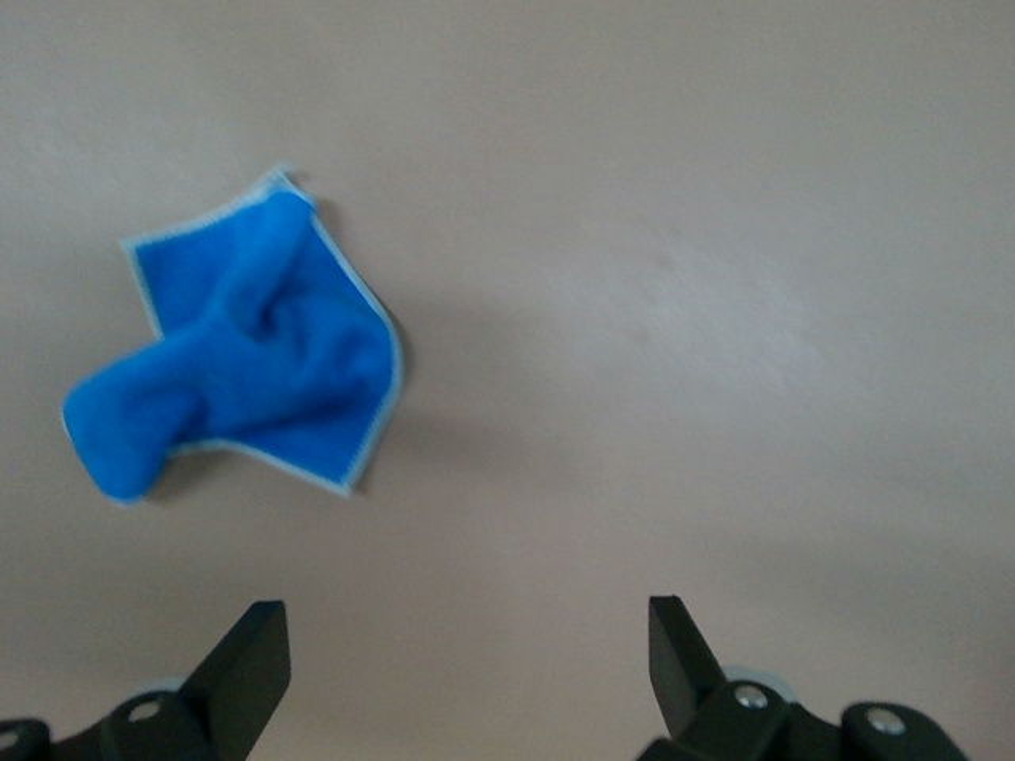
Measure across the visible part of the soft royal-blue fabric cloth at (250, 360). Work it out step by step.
Physical size ≈ 19.9 cm
Opposite edges: (75, 444), (377, 300)
Apparent size = sqrt((377 - 75)^2 + (444 - 300)^2) = 335 px
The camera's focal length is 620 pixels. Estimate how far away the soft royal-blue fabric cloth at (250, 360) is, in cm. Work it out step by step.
Depth = focal length * physical size / apparent size = 620 * 19.9 / 335 = 36.8 cm
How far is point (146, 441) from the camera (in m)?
0.357
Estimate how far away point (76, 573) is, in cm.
41.0
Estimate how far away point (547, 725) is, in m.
0.411
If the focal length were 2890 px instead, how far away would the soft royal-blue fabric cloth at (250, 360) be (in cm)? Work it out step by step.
Depth = focal length * physical size / apparent size = 2890 * 19.9 / 335 = 171.7 cm
